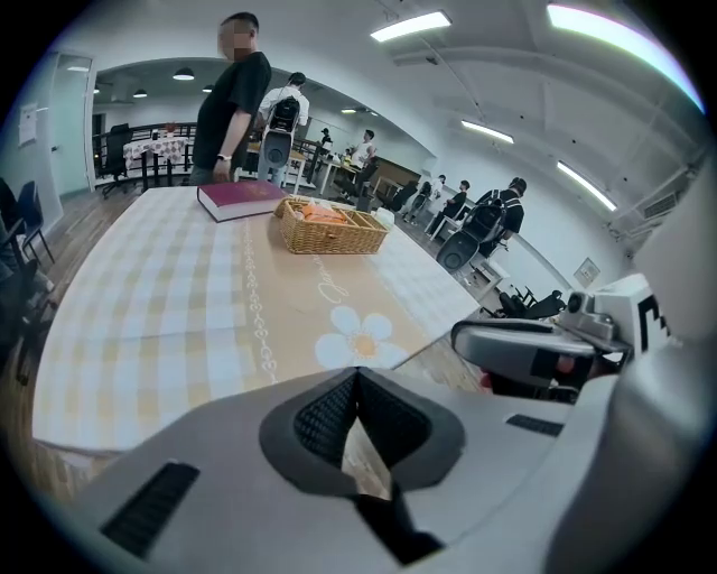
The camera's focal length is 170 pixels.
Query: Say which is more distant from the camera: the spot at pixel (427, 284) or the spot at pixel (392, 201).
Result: the spot at pixel (392, 201)
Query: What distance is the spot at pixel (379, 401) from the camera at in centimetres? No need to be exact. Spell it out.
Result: eight centimetres
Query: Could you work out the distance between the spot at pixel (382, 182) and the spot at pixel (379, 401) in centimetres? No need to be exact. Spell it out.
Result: five hundred fifty-two centimetres
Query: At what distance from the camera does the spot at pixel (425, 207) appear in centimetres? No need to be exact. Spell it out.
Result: four hundred thirty-nine centimetres
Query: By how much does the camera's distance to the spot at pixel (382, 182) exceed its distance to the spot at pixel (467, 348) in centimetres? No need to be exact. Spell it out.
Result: four hundred forty-three centimetres
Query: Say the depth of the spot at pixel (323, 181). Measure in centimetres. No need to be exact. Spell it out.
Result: three hundred twenty-nine centimetres
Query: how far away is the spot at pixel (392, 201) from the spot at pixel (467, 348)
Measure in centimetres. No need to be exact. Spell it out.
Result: four hundred seventeen centimetres
